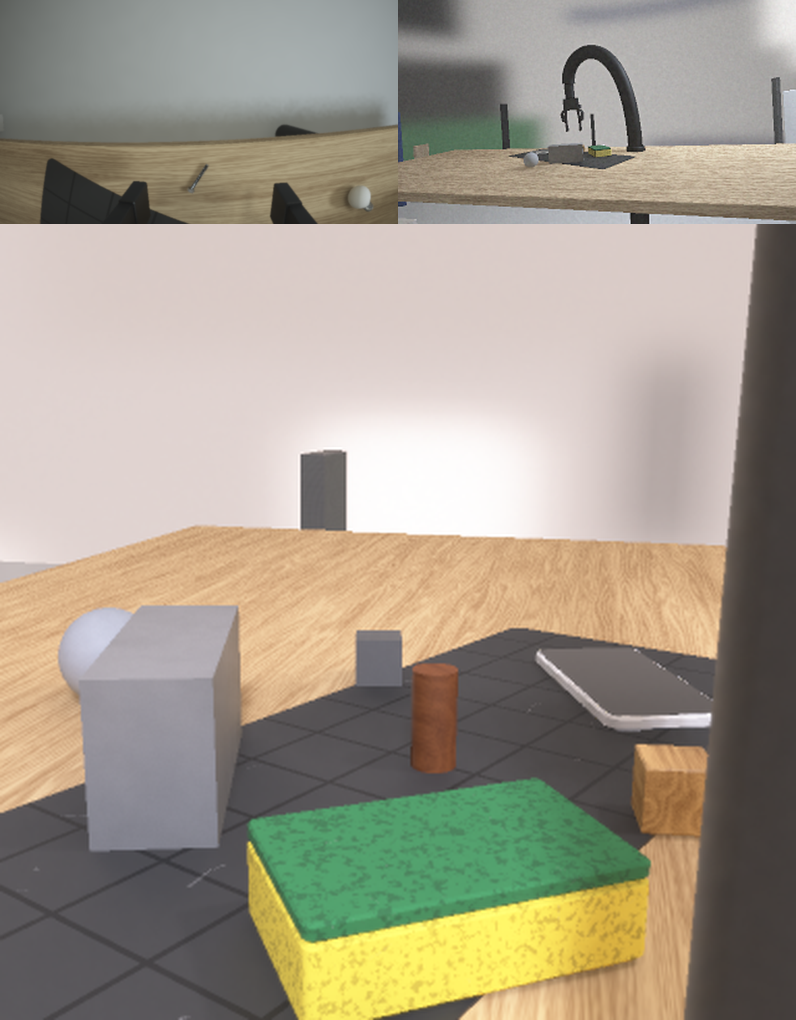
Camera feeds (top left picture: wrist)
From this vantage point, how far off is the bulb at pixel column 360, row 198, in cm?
19 cm

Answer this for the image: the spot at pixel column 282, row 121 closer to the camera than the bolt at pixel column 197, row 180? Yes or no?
no

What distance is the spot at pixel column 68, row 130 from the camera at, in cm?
98 cm

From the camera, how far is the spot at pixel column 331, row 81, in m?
0.93 m

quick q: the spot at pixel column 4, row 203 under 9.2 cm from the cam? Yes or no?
no

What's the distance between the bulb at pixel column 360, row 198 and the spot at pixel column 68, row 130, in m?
1.14 m

